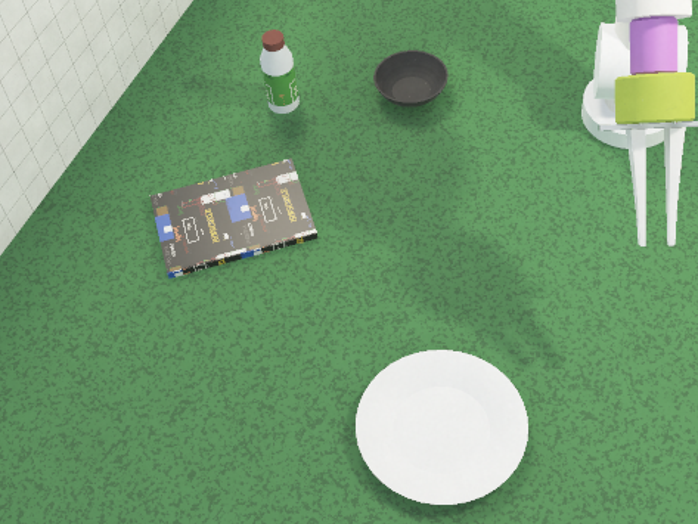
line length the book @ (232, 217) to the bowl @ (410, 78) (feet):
1.1
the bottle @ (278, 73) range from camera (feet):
4.8
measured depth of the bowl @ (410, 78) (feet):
5.0
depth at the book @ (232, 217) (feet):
4.6
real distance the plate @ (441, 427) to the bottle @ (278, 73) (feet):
1.8
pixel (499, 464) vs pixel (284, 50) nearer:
pixel (499, 464)
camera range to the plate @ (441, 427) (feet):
4.0
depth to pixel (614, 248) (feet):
4.4
